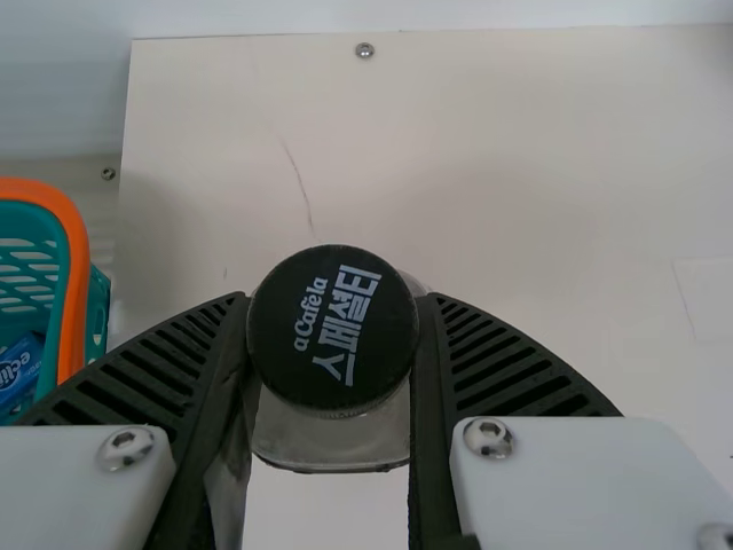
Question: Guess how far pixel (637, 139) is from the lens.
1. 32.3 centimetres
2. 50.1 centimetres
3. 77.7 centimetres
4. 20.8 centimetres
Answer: 1. 32.3 centimetres

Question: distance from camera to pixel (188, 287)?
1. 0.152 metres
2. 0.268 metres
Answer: 2. 0.268 metres

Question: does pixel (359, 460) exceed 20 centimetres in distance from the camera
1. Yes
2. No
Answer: 2. No

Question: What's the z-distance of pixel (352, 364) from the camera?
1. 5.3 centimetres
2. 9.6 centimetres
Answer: 2. 9.6 centimetres

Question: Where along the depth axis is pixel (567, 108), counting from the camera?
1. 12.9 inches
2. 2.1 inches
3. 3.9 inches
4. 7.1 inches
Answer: 1. 12.9 inches

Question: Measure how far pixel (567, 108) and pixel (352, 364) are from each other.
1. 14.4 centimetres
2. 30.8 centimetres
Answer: 2. 30.8 centimetres

